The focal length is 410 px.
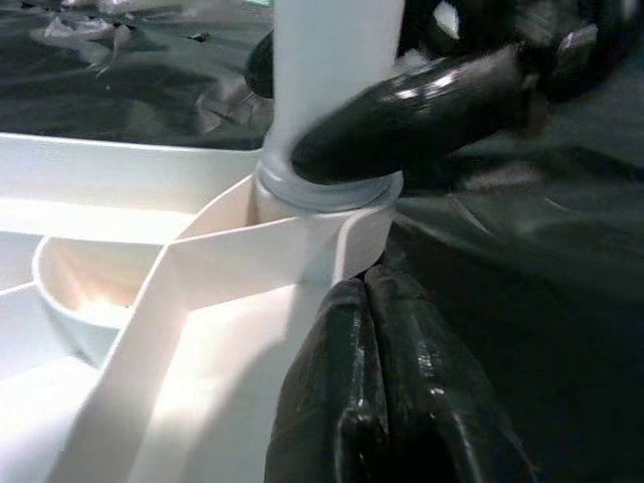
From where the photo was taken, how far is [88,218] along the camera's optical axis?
0.630 feet

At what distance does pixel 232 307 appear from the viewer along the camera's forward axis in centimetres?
14.9

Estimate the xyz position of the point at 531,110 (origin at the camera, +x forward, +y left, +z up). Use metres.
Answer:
(0.116, -0.059, 0.037)

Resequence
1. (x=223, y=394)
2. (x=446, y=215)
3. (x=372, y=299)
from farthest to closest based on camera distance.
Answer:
(x=446, y=215) → (x=223, y=394) → (x=372, y=299)

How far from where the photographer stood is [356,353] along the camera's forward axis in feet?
0.212

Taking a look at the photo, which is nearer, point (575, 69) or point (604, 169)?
point (575, 69)

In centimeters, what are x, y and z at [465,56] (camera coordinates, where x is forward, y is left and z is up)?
(10.8, -3.7, 4.8)

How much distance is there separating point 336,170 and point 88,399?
8.1 cm

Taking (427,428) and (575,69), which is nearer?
(427,428)

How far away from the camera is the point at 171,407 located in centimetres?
12.1

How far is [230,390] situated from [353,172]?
75 millimetres

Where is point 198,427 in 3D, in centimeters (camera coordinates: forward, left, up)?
(11.7, 3.6, -5.3)

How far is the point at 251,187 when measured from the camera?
14.8 cm

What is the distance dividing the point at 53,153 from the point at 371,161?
0.478 feet

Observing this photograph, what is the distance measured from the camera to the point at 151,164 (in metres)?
0.176

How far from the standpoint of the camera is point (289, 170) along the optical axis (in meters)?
0.129

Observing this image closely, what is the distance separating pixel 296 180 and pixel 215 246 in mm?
33

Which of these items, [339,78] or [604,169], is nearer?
[339,78]

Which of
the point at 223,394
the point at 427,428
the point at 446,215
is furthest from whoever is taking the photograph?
the point at 446,215

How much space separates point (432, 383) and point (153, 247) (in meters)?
0.101

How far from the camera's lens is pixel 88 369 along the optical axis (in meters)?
0.138

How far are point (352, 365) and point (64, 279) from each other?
0.373ft

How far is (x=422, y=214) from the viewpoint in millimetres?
186
